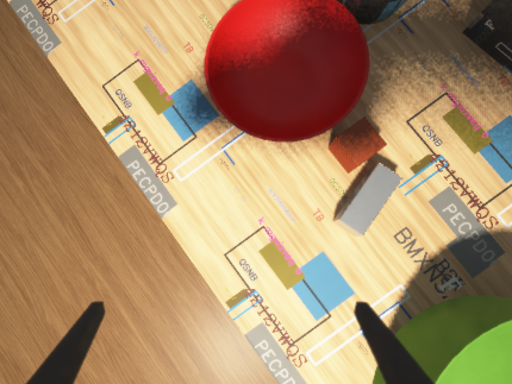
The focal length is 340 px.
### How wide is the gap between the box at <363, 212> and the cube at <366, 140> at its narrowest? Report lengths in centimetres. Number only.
0.8

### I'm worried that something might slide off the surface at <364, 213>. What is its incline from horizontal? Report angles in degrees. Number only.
0

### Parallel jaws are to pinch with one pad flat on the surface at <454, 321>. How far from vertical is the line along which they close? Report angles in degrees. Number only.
90

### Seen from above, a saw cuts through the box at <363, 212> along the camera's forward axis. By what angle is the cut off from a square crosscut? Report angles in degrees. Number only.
55

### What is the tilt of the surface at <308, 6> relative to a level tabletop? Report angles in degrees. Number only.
59

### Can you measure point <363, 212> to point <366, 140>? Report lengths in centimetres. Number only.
6.0

